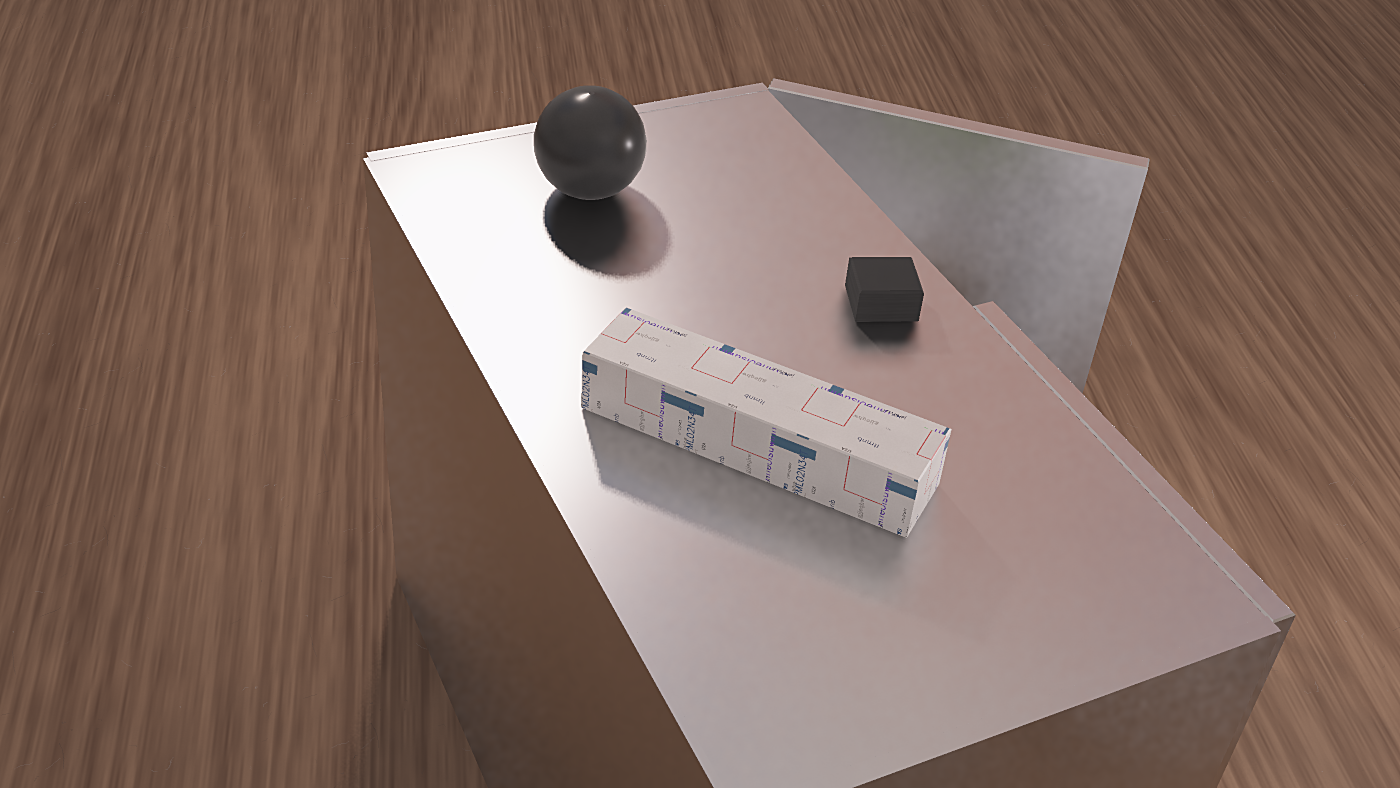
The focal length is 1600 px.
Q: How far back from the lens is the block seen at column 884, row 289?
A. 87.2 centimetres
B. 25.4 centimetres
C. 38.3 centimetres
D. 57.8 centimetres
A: A
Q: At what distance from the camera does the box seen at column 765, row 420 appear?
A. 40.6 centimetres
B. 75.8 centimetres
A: B
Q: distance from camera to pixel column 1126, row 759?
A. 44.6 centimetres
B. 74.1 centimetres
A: B
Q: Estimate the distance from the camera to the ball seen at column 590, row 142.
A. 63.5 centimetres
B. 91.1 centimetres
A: B
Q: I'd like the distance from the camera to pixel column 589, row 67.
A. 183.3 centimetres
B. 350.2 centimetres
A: A
